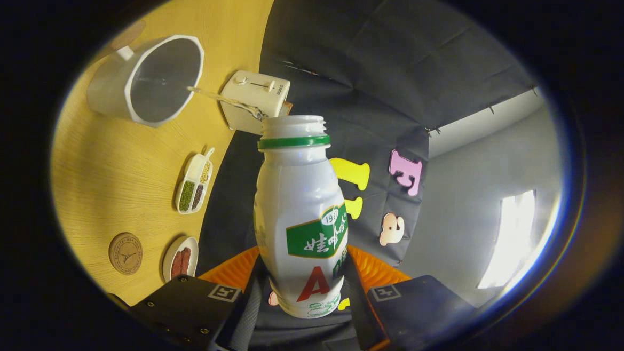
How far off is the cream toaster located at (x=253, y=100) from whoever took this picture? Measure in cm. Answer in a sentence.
Along the camera's viewing axis, the cream toaster located at (x=253, y=100) is 42.1 centimeters out.
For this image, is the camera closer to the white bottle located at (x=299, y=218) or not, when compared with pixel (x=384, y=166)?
Yep
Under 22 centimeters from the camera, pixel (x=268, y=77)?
Nope
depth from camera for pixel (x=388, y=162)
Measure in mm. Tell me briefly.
Measured from the camera, pixel (x=388, y=162) is 1134 millimeters away.
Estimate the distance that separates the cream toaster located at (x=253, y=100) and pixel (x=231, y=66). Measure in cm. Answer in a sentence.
The segment joining the cream toaster located at (x=253, y=100) and pixel (x=231, y=66) has a length of 16.9 centimeters.
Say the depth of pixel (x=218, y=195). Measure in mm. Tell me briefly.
Pixel (x=218, y=195) sits 709 millimeters from the camera.
